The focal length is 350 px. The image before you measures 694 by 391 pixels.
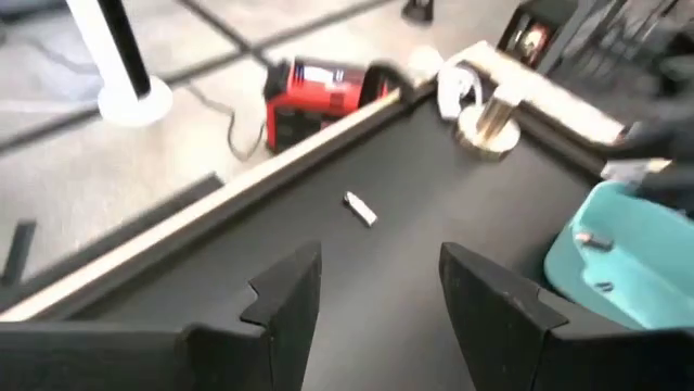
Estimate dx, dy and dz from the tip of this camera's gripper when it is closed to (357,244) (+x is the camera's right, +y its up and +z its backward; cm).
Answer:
(-0.2, -3.6, -32.5)

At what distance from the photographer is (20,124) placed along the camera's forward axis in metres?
1.582

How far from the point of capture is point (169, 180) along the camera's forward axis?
151.9cm

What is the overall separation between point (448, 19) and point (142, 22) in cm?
238.7

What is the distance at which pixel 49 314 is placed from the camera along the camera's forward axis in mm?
320

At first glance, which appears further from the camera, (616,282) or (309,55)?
(309,55)

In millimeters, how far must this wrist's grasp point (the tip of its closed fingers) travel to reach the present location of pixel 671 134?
282

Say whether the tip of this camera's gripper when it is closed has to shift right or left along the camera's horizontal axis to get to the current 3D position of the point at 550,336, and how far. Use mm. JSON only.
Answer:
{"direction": "right", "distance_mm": 23}

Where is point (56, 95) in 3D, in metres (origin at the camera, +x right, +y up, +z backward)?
(-1.472, 0.527, -1.739)

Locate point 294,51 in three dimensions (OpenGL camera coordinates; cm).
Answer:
(-37.9, 100.0, -235.6)

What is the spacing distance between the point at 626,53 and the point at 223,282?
10.745ft

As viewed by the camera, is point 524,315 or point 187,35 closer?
point 524,315

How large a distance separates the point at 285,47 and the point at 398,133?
2.075 metres

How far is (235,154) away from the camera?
167.7 centimetres

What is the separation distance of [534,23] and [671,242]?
215.6 centimetres

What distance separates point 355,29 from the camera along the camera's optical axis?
267.9cm

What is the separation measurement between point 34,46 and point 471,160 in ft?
8.290

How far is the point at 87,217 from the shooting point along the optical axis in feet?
4.426

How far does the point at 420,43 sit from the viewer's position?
8.790ft

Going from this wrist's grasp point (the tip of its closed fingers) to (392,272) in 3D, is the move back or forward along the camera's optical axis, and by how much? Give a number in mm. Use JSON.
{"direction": "forward", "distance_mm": 309}

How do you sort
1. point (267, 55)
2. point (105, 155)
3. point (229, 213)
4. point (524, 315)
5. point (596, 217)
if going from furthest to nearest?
point (267, 55) > point (105, 155) > point (596, 217) > point (229, 213) > point (524, 315)

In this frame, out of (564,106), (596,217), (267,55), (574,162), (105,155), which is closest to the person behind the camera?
(596,217)

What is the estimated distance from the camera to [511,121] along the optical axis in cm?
62.9

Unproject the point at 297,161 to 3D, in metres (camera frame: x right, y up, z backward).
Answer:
(-0.073, 0.054, -0.488)

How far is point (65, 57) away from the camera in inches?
75.95

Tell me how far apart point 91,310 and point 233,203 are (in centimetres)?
17.6

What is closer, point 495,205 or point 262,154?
point 495,205
